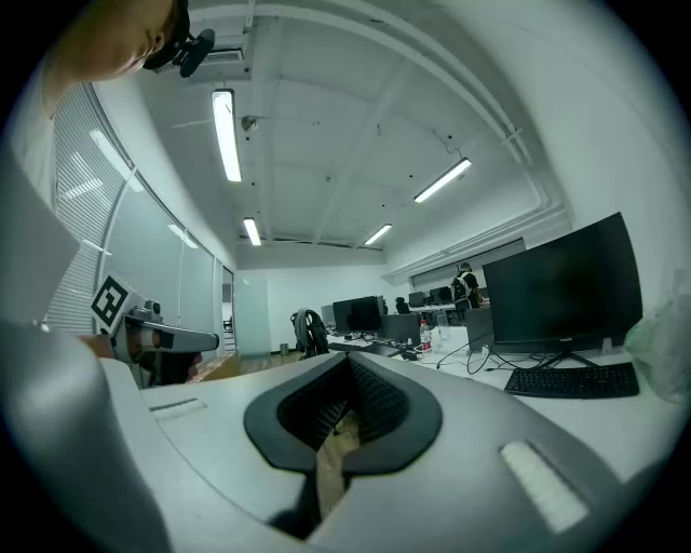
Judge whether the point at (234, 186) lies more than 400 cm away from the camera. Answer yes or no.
No.
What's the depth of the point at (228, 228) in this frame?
341.2 cm.
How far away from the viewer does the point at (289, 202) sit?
354.3 cm.
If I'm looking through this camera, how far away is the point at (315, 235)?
488.0 cm.
